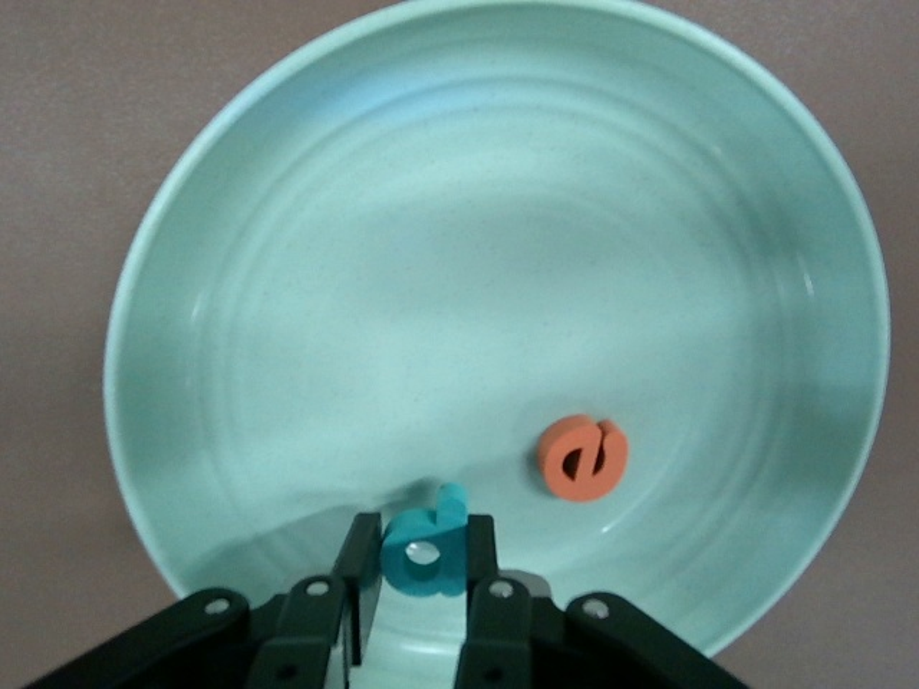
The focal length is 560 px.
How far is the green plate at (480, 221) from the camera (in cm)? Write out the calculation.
True span ~ 18.7 cm
Opposite edges: (124, 267), (888, 351)
Span in pixels = sqrt((888 - 124)**2 + (351 - 267)**2) = 769 px
Depth = focal length * true span / span in pixels = 560 * 18.7 / 769 = 13.6 cm
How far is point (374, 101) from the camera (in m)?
0.129
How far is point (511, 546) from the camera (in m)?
0.176
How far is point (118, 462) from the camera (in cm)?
13.0
